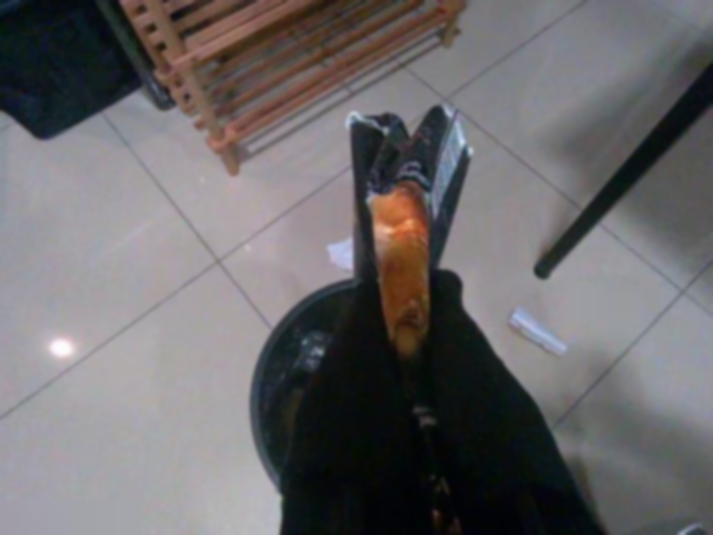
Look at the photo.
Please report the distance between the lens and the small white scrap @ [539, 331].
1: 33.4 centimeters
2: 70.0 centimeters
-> 2: 70.0 centimeters
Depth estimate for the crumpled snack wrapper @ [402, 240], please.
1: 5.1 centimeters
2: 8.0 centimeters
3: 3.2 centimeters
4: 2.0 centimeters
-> 2: 8.0 centimeters
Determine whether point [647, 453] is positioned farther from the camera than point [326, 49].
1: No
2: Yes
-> 1: No
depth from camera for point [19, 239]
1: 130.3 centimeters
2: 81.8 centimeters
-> 2: 81.8 centimeters
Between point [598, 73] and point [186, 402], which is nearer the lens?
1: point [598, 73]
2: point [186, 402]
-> 2: point [186, 402]
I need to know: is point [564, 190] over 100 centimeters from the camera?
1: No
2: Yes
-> 1: No
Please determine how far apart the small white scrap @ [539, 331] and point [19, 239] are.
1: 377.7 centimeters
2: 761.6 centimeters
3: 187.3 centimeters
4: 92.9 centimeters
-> 4: 92.9 centimeters
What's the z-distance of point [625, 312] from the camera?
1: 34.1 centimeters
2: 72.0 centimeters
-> 2: 72.0 centimeters
